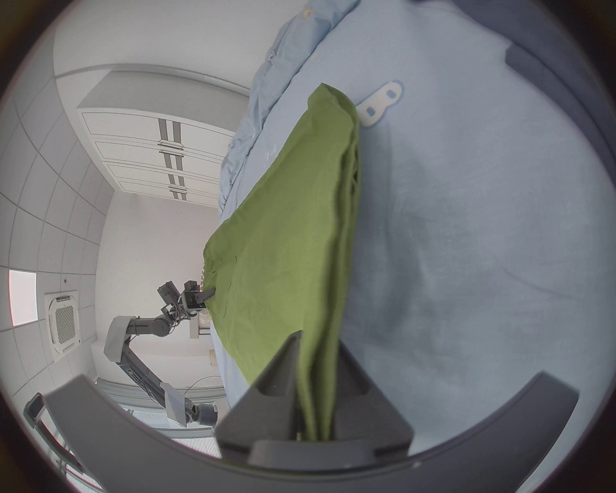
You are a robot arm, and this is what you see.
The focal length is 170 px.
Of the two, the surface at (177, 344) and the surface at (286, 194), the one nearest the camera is the surface at (286, 194).
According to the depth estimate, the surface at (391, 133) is 8.1 centimeters from the camera.
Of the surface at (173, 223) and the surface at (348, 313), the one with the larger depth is the surface at (173, 223).
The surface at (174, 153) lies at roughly 113.0 centimeters from the camera.
